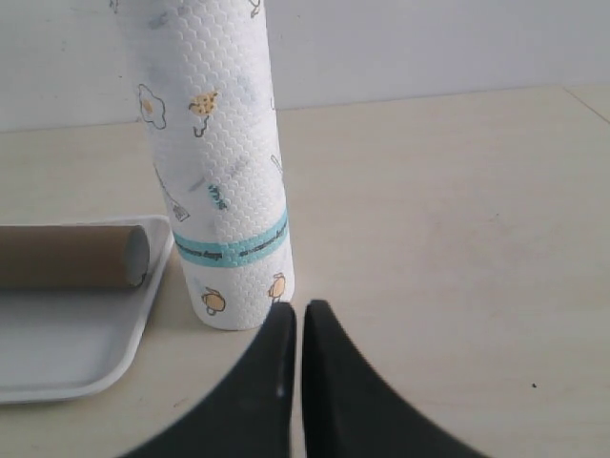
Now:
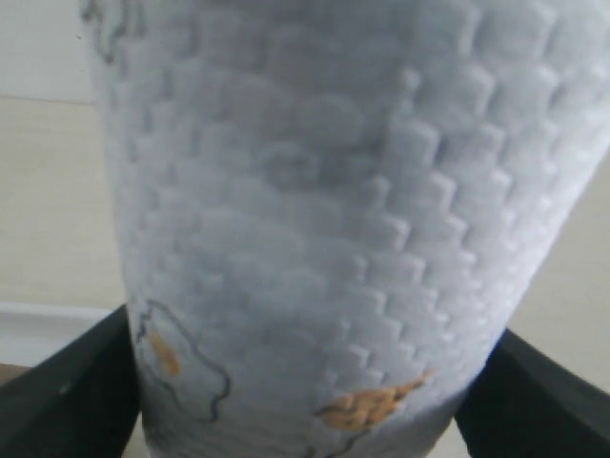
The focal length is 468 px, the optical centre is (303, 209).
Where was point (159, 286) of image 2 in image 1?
[138, 74]
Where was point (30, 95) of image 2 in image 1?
[89, 124]
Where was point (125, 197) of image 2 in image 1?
[125, 49]
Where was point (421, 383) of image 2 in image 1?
[216, 93]
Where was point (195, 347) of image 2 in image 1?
[151, 92]
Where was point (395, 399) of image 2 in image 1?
[210, 100]
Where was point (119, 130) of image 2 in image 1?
[121, 28]
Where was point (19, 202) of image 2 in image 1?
[92, 179]
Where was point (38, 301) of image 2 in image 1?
[111, 220]
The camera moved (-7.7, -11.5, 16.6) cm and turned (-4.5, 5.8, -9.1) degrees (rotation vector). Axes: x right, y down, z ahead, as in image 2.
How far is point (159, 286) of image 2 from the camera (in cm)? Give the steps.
Match in image 1: (138, 74)
Lens distortion: small
Without the rotation = (138, 74) rotated by (4.5, -5.8, 9.1) degrees = (106, -4)
Shift in y = -4 - 286 = -290 px
Pixels from centre = -4 - 209 = -213 px
Depth = (focal length * move down - pixels from centre * move ahead) / shift = (468 * (-11.5) - (-213) * 16.6) / (-290) = (-5382 - (-3535.8)) / (-290) = -1846.2 / (-290) = 6.4 cm
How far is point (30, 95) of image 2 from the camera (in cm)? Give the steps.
Match in image 1: (89, 124)
Lens distortion: small
Without the rotation = (89, 124) rotated by (4.5, -5.8, 9.1) degrees = (44, 40)
Shift in y = 40 - 95 = -55 px
Pixels from centre = 40 - 209 = -169 px
Depth = (focal length * move down - pixels from centre * move ahead) / shift = (468 * (-11.5) - (-169) * 16.6) / (-55) = (-5382 - (-2805.4)) / (-55) = -2576.6 / (-55) = 46.8 cm
